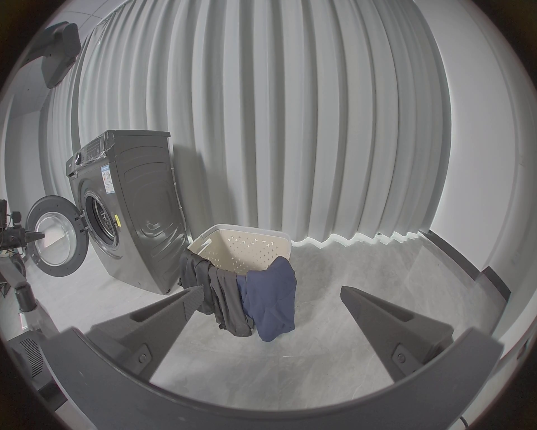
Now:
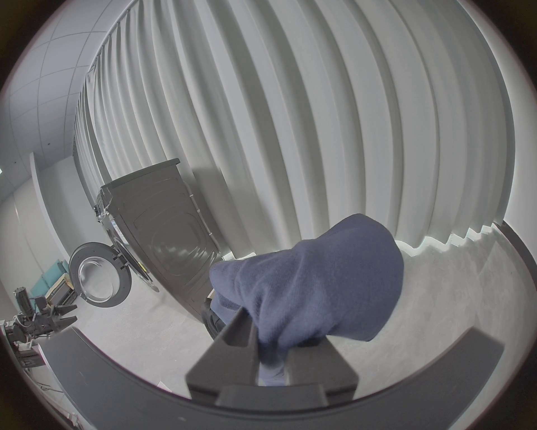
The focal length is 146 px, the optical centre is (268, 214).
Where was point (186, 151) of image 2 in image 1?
[172, 129]
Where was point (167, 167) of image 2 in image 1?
[160, 136]
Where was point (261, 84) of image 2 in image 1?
[254, 95]
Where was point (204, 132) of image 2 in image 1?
[195, 117]
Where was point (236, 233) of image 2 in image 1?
[199, 214]
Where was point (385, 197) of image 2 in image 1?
[327, 196]
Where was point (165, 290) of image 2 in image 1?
[135, 253]
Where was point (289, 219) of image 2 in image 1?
[251, 205]
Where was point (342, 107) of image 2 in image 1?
[307, 128]
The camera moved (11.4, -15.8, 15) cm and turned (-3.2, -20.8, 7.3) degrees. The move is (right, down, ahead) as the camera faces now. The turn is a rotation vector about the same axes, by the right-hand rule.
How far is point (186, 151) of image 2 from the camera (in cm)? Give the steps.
Match in image 1: (172, 129)
Lens distortion: too large to triangulate
Depth ≈ 76.0 cm
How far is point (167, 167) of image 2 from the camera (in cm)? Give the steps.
Match in image 1: (160, 136)
Lens distortion: too large to triangulate
Depth ≈ 60.1 cm
